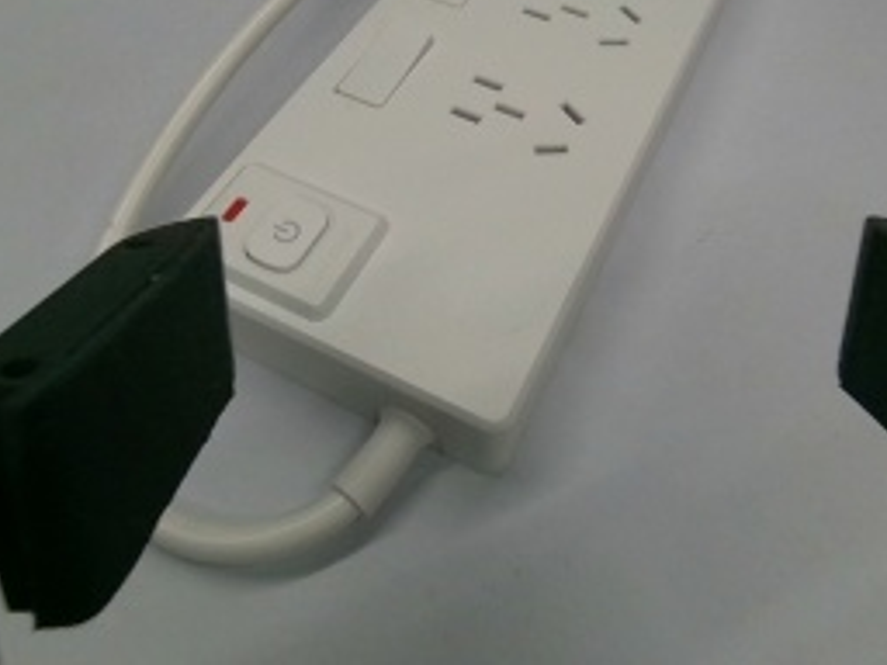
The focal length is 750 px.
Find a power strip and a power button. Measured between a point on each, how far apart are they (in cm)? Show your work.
Power strip: pixel (420, 199), depth ~ 17.2 cm
Power button: pixel (285, 233), depth ~ 16.1 cm
Offset in the image plane ~ 2.9 cm
Depth offset = 17.2 - 16.1 = 1.1 cm
Distance = sqrt(offset in the image plane**2 + depth offset**2) = sqrt(2.9**2 + 1.1**2) = 3.1 cm
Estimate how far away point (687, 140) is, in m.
0.219
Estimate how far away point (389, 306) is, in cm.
15.6
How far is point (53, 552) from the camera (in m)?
0.067
